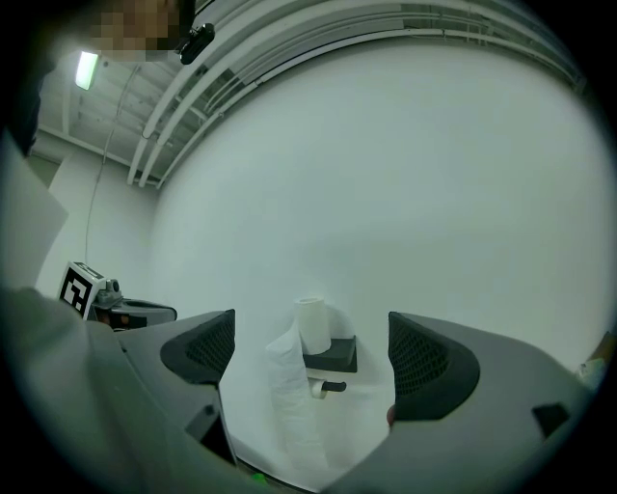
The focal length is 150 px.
| point (286, 205) camera distance | 0.417 meters |
| range point (286, 205) to the roll @ (311, 324) | 0.320 meters |
| closest between point (251, 233) and point (310, 372) | point (310, 372) |
